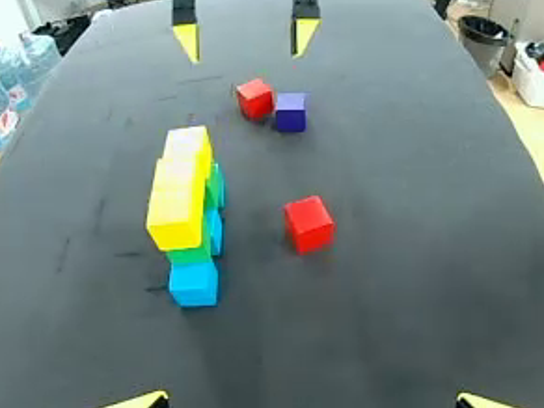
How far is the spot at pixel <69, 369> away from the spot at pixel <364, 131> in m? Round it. 0.37m
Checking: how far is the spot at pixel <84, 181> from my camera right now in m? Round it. 0.41m
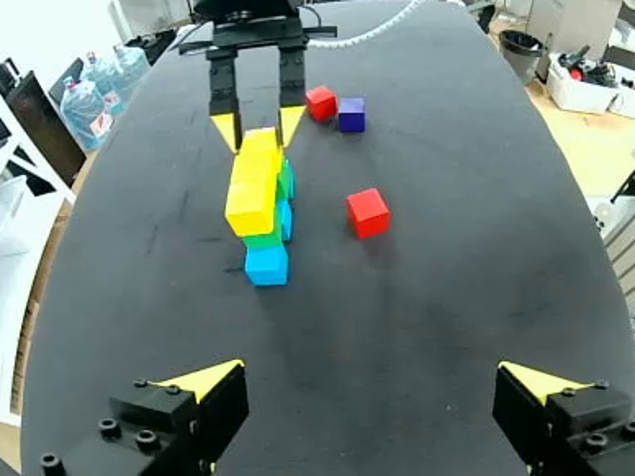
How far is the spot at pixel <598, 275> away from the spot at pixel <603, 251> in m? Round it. 0.03m
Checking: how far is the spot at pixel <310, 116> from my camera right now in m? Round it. 0.43m
